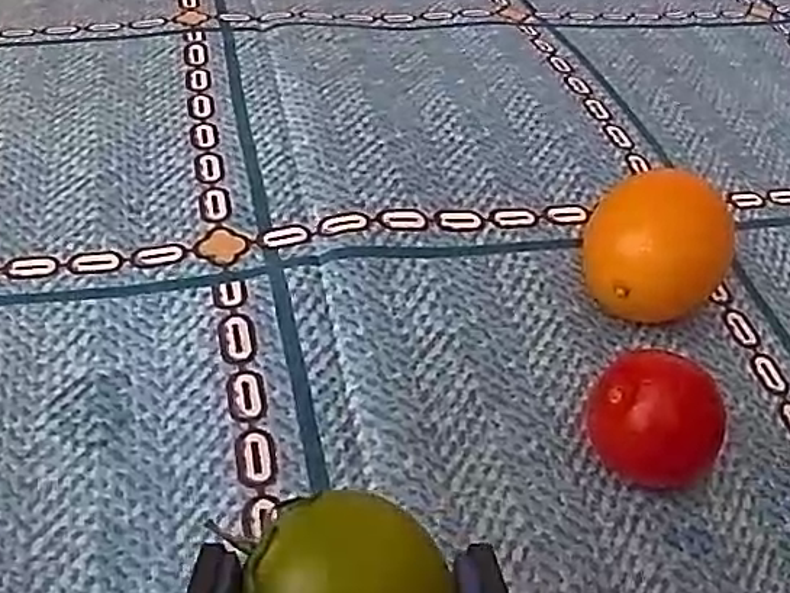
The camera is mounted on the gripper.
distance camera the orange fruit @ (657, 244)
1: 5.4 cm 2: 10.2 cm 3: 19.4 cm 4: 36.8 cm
3

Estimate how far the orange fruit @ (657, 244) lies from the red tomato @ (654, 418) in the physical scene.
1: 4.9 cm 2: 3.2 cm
1

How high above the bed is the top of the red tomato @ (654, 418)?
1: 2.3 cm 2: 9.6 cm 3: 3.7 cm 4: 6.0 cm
1

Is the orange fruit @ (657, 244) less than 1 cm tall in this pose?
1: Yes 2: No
2

